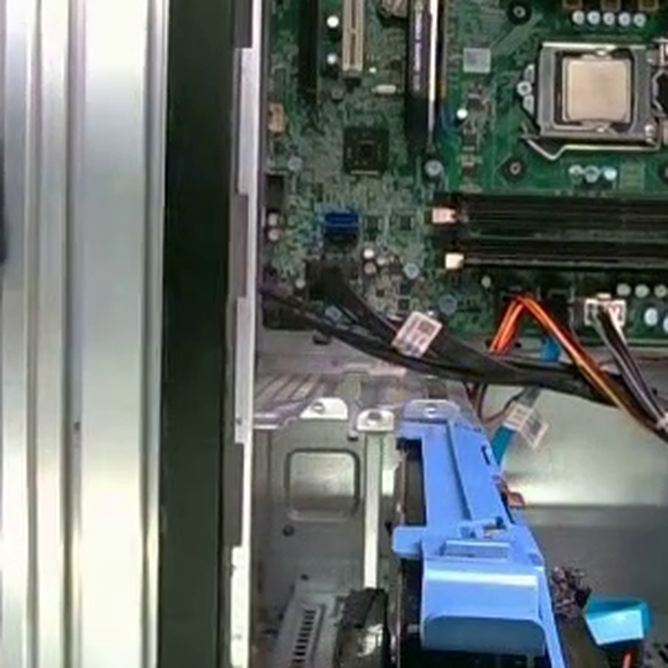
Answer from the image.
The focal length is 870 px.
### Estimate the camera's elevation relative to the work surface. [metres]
~0.433 meters

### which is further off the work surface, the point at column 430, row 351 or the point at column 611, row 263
the point at column 430, row 351

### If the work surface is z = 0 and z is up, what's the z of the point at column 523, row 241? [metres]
~0.024 meters

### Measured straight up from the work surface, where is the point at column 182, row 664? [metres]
~0.174 meters

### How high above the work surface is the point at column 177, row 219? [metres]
~0.174 meters

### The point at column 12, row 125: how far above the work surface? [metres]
~0.000 meters

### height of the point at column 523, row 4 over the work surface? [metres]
~0.017 meters

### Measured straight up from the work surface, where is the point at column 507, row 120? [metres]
~0.016 meters

